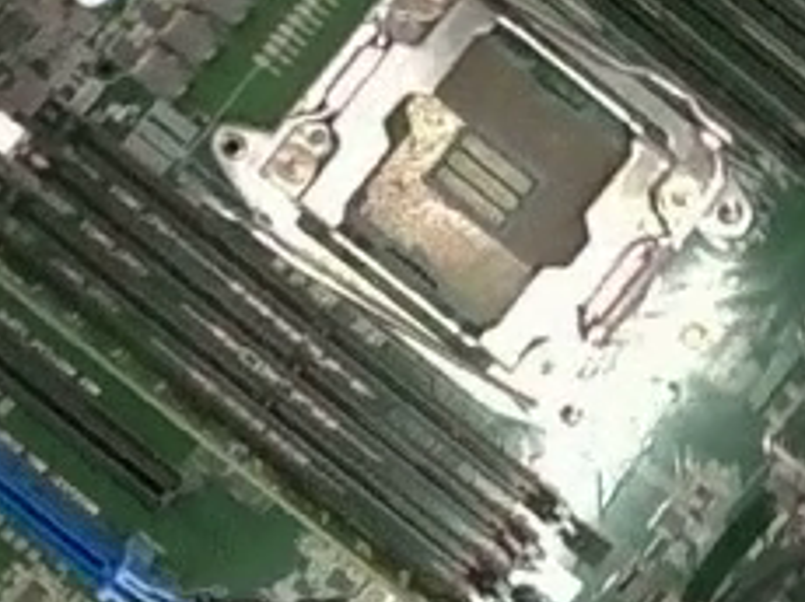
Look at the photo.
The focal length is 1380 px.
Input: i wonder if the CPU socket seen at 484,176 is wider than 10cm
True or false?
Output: False.
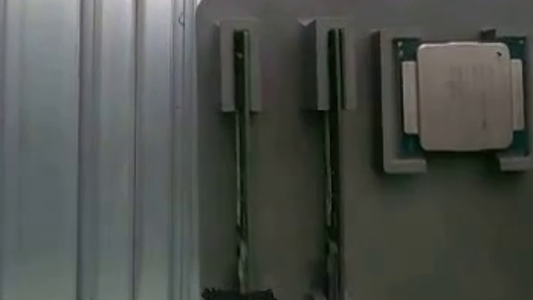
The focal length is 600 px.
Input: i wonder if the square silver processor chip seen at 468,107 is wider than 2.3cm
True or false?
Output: True.
